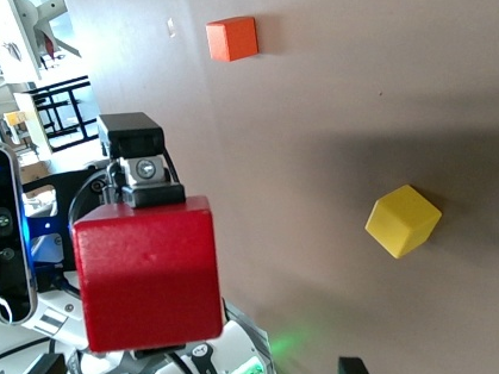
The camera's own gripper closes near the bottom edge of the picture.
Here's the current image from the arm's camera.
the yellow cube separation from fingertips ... 33.4 cm
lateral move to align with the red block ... 2.1 cm left
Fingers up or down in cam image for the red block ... up
